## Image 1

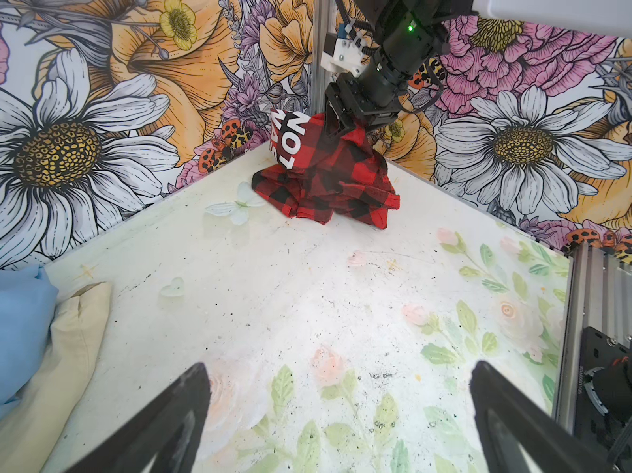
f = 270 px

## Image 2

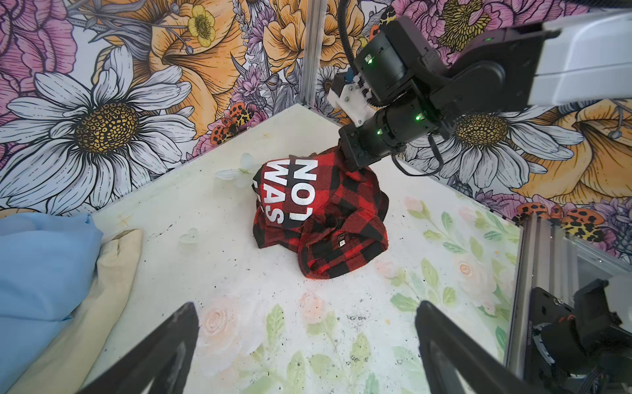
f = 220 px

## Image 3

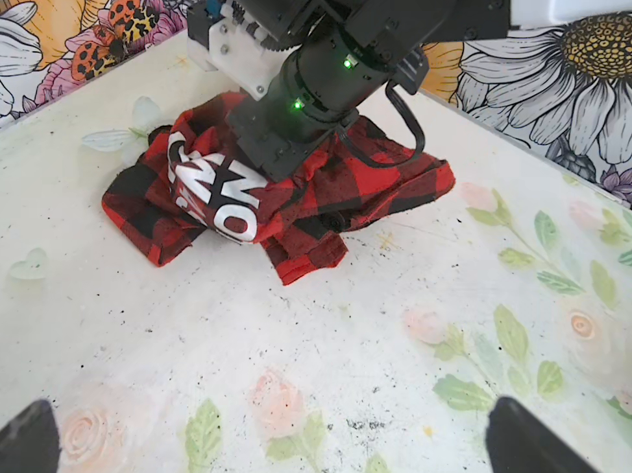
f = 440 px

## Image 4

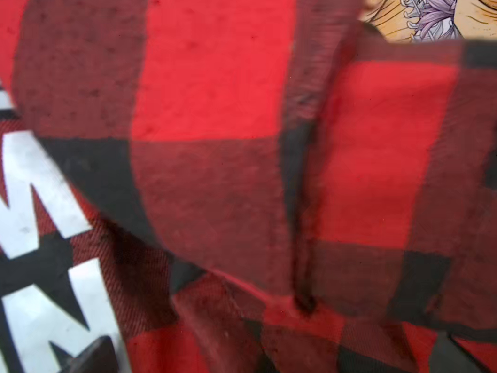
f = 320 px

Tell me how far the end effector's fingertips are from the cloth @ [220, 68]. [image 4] 7.6 centimeters
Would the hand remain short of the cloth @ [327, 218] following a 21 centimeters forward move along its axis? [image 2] yes
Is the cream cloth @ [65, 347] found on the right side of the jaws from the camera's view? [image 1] no
